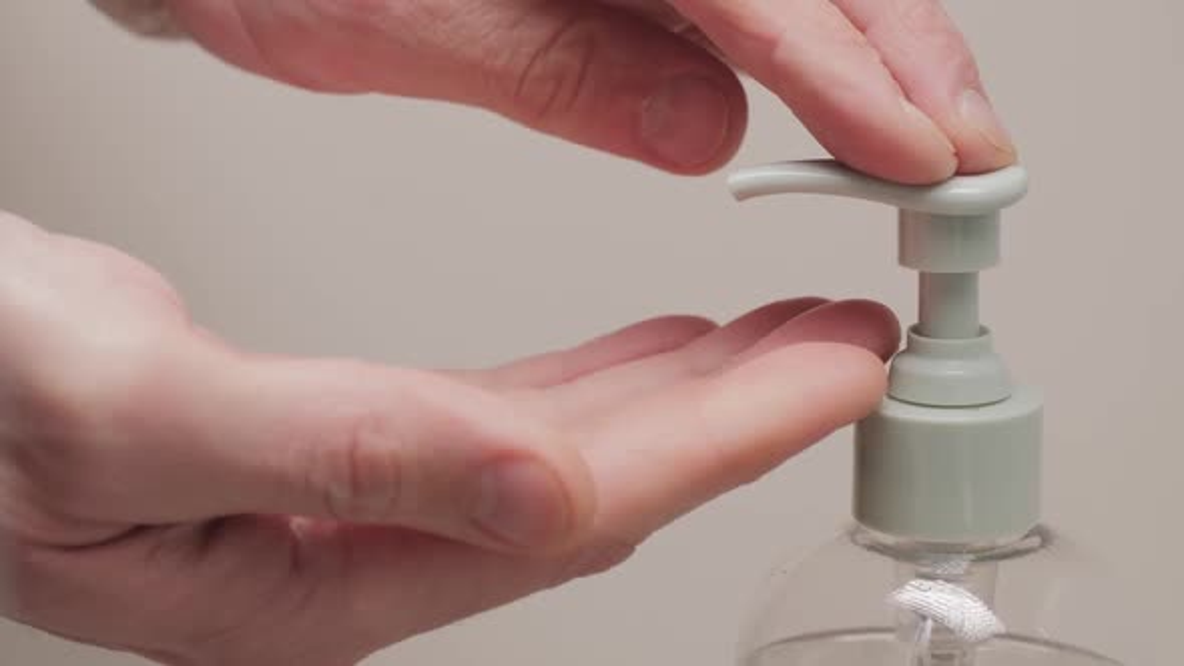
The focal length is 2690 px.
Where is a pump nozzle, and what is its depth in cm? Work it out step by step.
Pixel: (942, 366)
Edge pixels: (902, 185), (974, 538)
Size in pixels = √((974 - 902)² + (538 - 185)²) = 360 px
Actual size ≈ 6.0 cm
Depth = focal length × actual size / size in pixels = 2690 × 6.0 / 360 = 44.8 cm
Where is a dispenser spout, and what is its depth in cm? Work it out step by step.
Pixel: (883, 191)
Edge pixels: (729, 179), (1026, 193)
Size in pixels = √((1026 - 729)² + (193 - 179)²) = 297 px
Actual size ≈ 4.8 cm
Depth = focal length × actual size / size in pixels = 2690 × 4.8 / 297 = 43.5 cm
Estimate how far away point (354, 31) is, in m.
0.542
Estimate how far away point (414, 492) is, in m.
0.364
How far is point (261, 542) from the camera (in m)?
0.404
